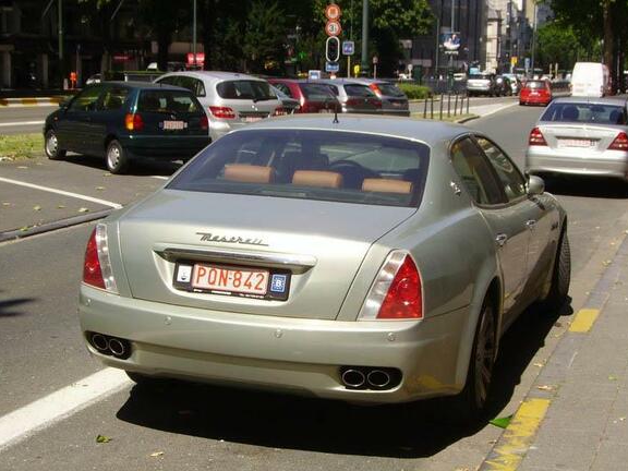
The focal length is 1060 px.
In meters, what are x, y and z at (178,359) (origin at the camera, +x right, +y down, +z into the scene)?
(-0.60, 0.55, 4.72)

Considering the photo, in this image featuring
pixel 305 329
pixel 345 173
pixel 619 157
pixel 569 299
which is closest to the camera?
pixel 305 329

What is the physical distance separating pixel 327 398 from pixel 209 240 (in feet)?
2.82

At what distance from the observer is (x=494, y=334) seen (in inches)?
217

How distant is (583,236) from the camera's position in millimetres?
12388

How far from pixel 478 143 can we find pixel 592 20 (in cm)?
6477

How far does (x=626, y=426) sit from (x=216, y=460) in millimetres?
2012

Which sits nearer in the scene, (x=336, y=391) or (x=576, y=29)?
(x=336, y=391)

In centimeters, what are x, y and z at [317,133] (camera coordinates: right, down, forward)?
(2, -55, 575)

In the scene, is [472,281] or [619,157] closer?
[472,281]

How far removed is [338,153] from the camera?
5583 mm

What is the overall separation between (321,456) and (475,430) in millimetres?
875

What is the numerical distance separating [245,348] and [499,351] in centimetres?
281

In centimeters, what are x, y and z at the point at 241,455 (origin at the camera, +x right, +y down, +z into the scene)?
(-33, 100, 483)

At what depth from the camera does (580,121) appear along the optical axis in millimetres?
16814

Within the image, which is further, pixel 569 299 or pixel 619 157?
pixel 619 157

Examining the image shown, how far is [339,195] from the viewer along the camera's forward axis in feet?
17.0

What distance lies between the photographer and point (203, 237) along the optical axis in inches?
184

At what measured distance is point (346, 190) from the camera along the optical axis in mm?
5270

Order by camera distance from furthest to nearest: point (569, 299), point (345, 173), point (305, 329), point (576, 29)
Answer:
point (576, 29), point (569, 299), point (345, 173), point (305, 329)

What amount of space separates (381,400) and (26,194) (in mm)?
10571

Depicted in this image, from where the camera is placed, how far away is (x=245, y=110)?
20.5 meters

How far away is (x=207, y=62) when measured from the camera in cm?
5907
